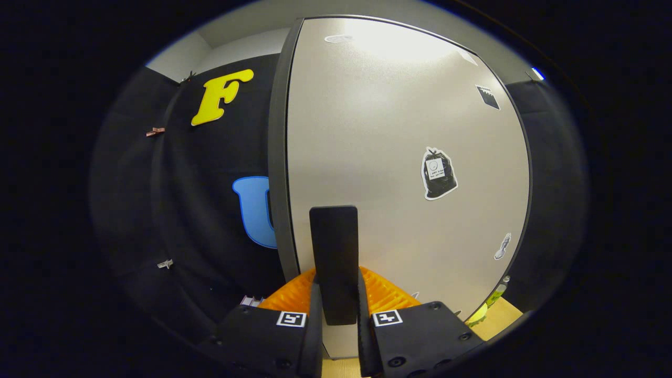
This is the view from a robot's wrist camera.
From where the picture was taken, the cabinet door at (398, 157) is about 13.1 cm away.
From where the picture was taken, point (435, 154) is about 13.2 cm away.
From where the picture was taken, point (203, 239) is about 48.2 cm away.
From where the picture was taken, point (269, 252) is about 54.6 cm away.
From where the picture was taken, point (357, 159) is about 13.0 cm away.
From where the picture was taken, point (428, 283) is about 15.4 cm away.
